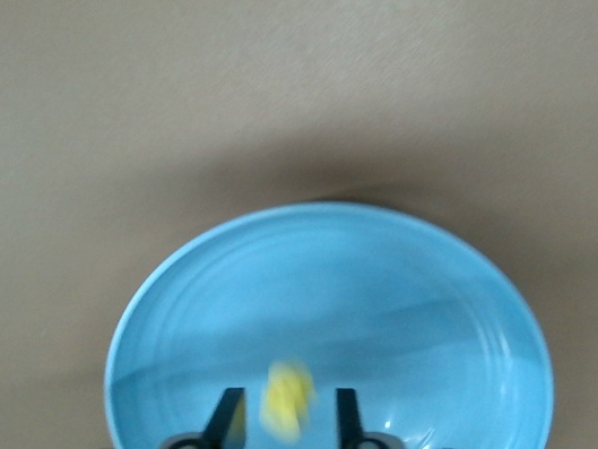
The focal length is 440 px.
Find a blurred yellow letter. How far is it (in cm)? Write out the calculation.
Location: (288, 400)
Endpoints: (264, 396), (309, 406)
Apparent size = sqrt((309 - 264)**2 + (406 - 396)**2) = 46 px
Actual size ~ 2.2 cm
Depth = focal length * actual size / apparent size = 440 * 2.2 / 46 = 21.0 cm
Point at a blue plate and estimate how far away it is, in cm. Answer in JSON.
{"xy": [404, 299], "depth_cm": 19.4}
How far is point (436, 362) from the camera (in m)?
0.203
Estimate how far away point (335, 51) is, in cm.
17.1
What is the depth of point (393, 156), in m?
0.182
